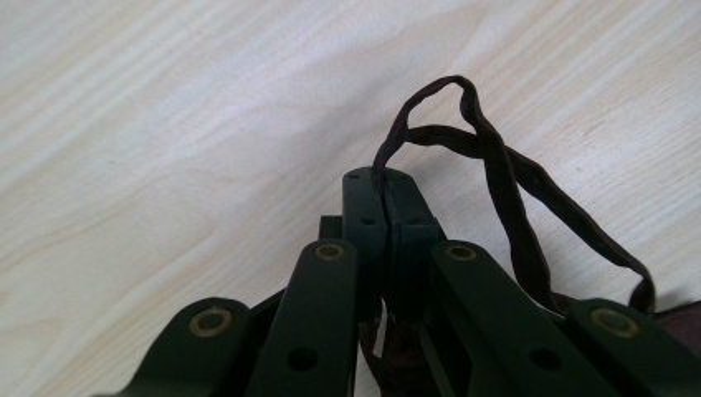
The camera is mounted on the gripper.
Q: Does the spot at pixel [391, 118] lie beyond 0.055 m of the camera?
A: Yes
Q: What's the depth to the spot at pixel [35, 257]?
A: 14.1 cm
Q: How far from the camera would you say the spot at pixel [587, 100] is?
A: 13.0 cm
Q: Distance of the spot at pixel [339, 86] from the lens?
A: 13.3 cm
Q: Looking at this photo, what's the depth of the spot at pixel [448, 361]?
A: 7.2 cm
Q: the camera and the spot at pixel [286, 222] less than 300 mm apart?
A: Yes
